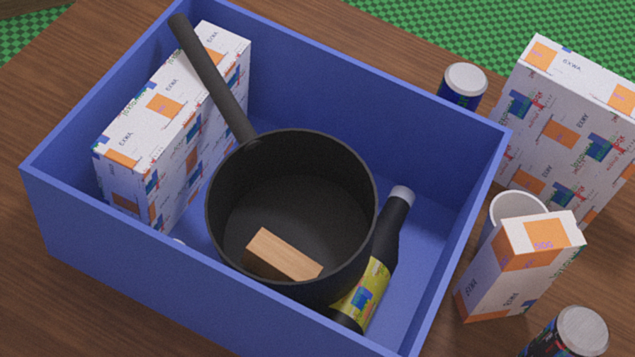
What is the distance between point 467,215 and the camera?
737mm

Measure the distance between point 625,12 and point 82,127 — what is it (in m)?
1.875

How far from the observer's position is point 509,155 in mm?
906

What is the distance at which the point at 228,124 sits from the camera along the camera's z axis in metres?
0.757

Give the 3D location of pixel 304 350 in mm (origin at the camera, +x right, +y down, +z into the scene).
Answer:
(-12, 162, 687)

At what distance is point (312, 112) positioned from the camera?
89.9 centimetres

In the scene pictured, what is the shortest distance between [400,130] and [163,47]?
28.9 cm

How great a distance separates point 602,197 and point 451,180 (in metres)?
0.180

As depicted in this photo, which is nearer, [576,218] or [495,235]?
[495,235]

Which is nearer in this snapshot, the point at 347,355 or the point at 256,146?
the point at 347,355

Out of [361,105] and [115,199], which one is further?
[361,105]

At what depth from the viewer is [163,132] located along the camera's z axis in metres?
0.732

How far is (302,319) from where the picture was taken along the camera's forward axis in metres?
0.639

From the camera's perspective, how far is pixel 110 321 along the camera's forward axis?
77.8 centimetres

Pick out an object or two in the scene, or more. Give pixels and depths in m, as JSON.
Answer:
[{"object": "block", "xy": [278, 259], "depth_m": 0.719}, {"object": "pot", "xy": [286, 193], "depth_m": 0.817}, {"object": "box", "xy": [565, 130], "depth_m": 0.831}]

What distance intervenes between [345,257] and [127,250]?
22.7cm

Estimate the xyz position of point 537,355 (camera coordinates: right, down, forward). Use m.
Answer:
(0.224, 0.180, 0.741)

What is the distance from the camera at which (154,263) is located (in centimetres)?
69.6
